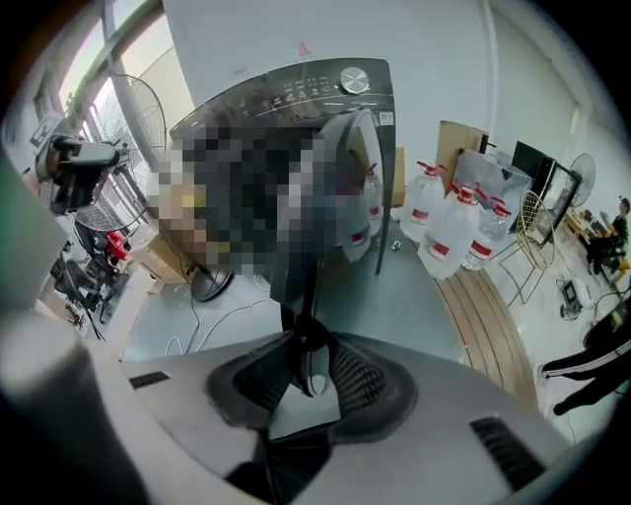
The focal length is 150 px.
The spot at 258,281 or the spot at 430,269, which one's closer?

the spot at 430,269

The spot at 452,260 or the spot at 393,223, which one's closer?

the spot at 452,260

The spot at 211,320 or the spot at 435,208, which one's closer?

the spot at 435,208

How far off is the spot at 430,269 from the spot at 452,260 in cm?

13.4 cm

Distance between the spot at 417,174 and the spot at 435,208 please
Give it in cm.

67.0 cm

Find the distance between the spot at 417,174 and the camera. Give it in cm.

101.9 cm

